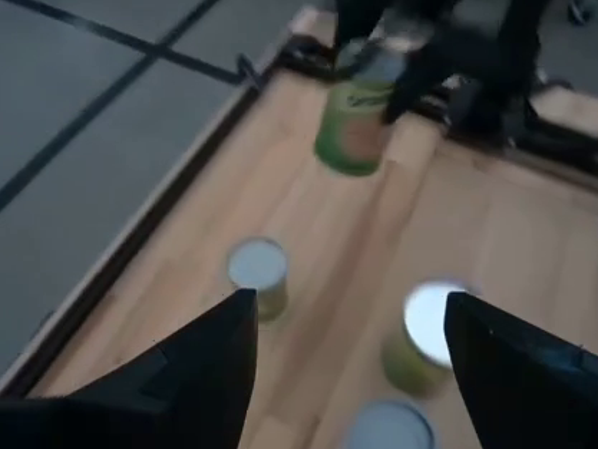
Query: From the camera, how far is point (76, 22)?
Result: 227.0 cm or so.
Query: From the camera, how far is point (585, 257)?
Result: 47.2 cm or so.
Query: From the camera, how far is point (301, 266)?
Result: 62.5 cm or so.
